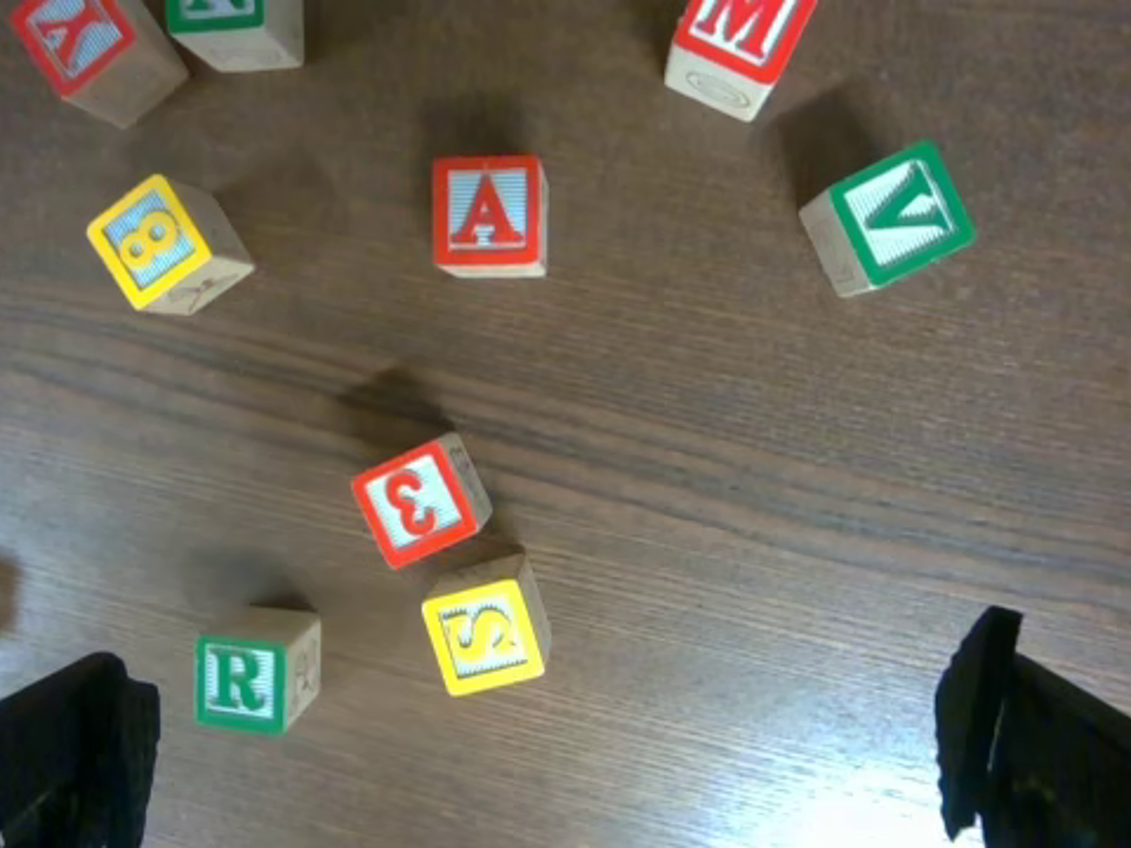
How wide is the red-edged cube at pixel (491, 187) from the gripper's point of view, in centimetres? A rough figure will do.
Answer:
3cm
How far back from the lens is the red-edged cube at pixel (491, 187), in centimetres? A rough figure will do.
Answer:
Somewhere near 21cm.
